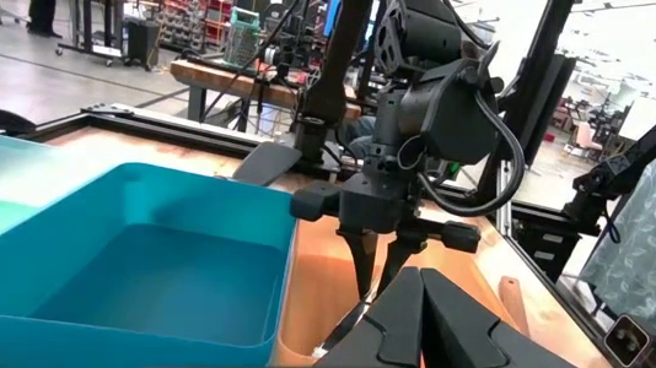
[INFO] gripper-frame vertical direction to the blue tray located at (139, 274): down
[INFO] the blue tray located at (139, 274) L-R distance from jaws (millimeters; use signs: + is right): -243
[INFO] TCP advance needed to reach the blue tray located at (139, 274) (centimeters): 24
